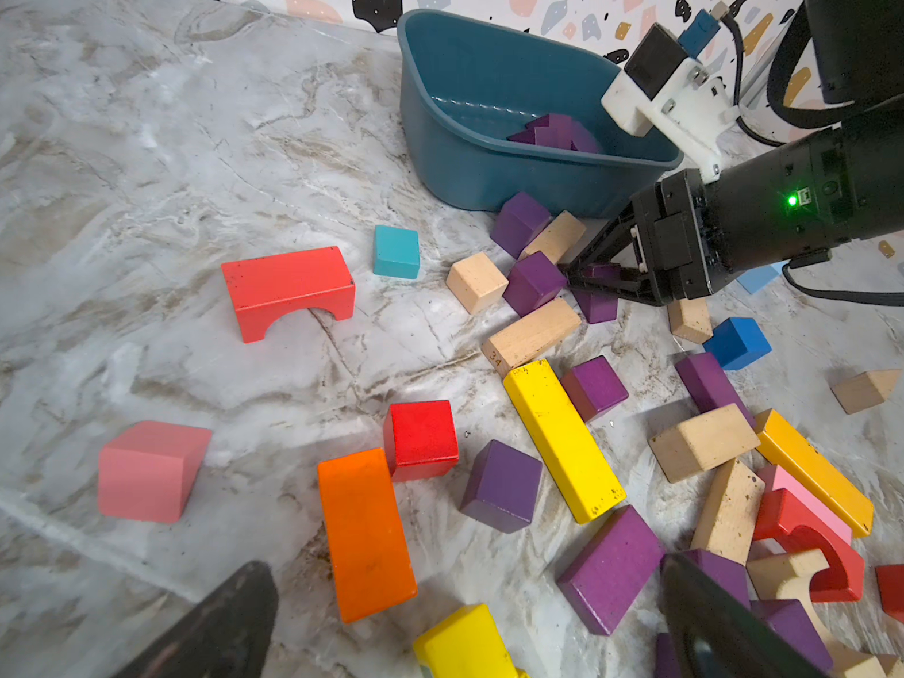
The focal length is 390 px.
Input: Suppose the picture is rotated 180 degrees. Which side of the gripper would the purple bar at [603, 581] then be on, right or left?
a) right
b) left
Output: b
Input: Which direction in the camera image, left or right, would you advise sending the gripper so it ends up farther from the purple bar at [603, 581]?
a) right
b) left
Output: b
